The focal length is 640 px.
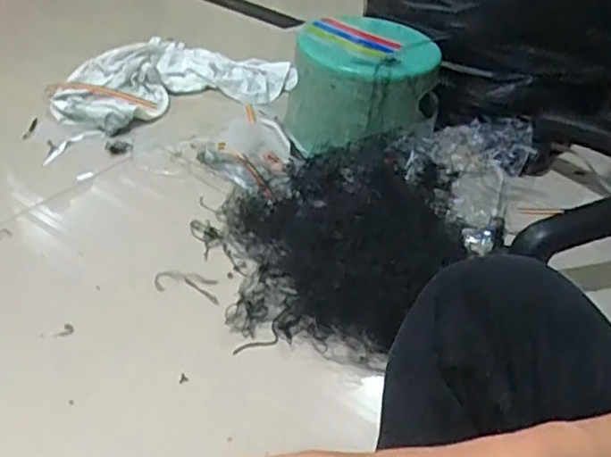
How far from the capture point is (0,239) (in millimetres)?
818

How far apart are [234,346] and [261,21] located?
0.916 meters

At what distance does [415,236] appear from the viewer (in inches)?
31.50

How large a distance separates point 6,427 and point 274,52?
105.6cm

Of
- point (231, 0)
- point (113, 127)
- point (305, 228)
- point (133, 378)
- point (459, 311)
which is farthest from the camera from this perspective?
point (231, 0)

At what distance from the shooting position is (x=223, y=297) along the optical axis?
0.779 m

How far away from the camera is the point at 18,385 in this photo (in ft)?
2.169

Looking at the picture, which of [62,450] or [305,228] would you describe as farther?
[305,228]

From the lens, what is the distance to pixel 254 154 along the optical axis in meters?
0.983

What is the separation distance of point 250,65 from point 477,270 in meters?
0.820

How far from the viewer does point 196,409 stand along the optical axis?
660mm

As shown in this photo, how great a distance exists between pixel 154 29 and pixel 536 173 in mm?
971

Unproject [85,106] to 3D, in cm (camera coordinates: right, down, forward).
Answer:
(-34.8, -19.2, 101.3)

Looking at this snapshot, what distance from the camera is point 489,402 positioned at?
15.37 inches

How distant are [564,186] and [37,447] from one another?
2.822 feet

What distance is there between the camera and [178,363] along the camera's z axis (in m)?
0.700

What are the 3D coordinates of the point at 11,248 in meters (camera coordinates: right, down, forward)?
(-0.371, 0.025, 0.809)

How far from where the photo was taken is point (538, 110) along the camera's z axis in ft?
3.707

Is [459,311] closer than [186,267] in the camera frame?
Yes

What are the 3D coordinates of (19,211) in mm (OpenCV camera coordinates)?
(-388, -24, 869)

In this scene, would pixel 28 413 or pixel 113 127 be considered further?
pixel 113 127

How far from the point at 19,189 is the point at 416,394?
2.296 feet

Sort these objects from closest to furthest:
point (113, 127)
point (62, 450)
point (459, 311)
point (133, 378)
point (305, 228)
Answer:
point (459, 311)
point (62, 450)
point (133, 378)
point (305, 228)
point (113, 127)
